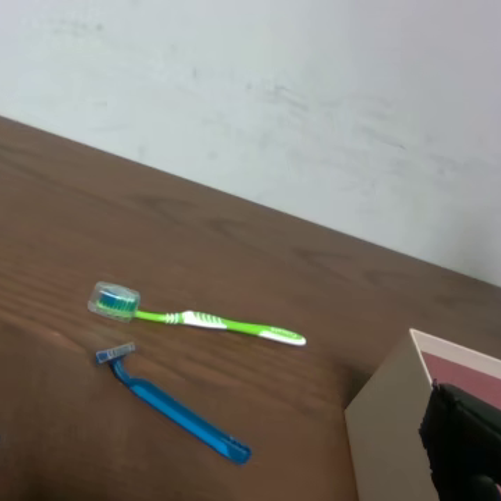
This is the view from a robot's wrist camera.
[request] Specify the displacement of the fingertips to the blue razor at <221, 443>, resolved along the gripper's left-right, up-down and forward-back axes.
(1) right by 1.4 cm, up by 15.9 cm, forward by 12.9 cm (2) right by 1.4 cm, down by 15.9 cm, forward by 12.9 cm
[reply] 2
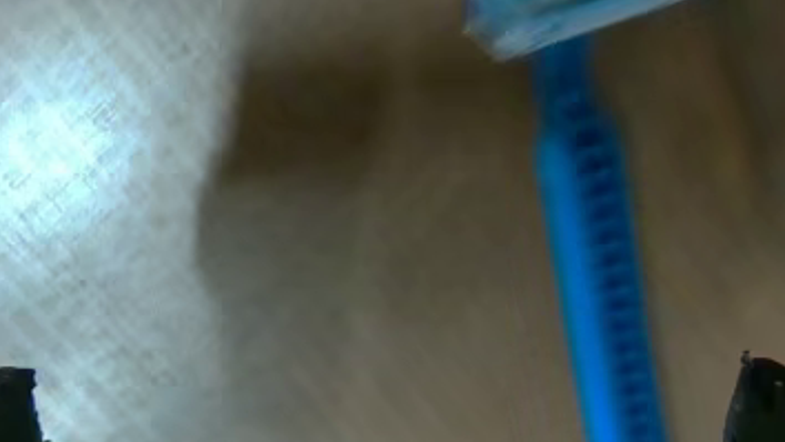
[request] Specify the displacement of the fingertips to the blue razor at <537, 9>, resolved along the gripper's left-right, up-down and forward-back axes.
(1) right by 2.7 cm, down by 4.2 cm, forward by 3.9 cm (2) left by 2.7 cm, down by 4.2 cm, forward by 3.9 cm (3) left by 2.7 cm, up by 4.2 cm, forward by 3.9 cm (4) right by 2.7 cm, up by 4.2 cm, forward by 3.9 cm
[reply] 4
